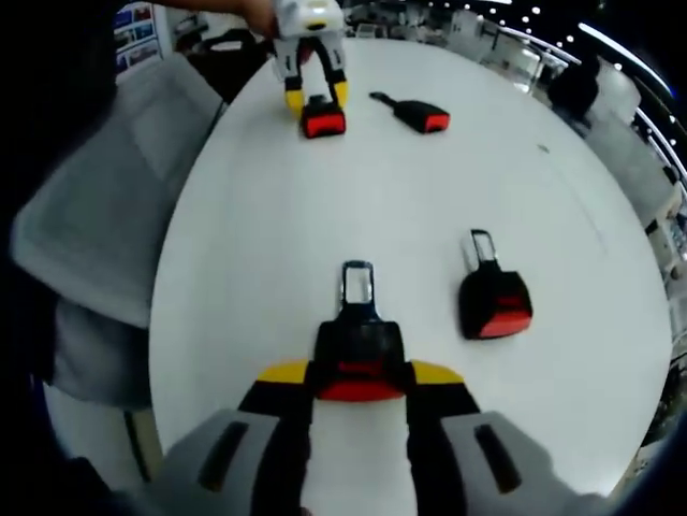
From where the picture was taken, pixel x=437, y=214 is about 18.8 centimeters away.
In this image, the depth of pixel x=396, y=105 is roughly 26.5 centimeters.
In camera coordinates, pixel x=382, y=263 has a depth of 16.6 centimeters.
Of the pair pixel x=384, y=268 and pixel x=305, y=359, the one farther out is pixel x=384, y=268.
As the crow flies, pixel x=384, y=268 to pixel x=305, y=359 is 8.4 centimeters.
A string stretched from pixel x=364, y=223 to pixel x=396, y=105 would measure 21.7 centimeters.
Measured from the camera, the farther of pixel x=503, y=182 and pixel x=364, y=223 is pixel x=503, y=182.
